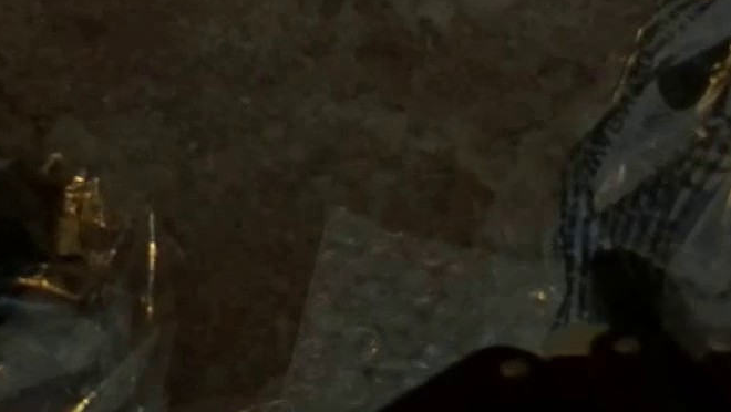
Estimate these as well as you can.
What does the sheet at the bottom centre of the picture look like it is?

Clear bubble wrap

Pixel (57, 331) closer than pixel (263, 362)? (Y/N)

Y.

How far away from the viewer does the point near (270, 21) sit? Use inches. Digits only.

8.6

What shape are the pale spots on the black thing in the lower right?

Small ovals

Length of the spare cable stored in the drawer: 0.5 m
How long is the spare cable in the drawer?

The spare cable in the drawer is 0.5 m long.

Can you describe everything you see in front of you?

The scene is very dim, with a mottled brown surface behind everything. A see-through, bumpy sheet lies near the bottom middle, with shiny clear plastic at the left and a crinkled item with dark and pale patterning at the right. A black shape, probably part of my gripper, fills the lower right corner.

